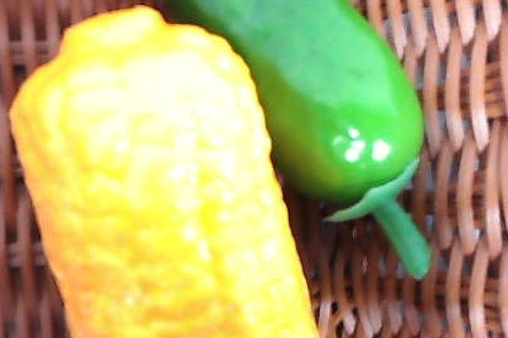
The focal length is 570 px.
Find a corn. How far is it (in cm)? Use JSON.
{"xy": [141, 139], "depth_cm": 7.9}
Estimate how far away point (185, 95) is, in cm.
8.1
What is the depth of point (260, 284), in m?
0.086
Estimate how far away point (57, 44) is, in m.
0.131
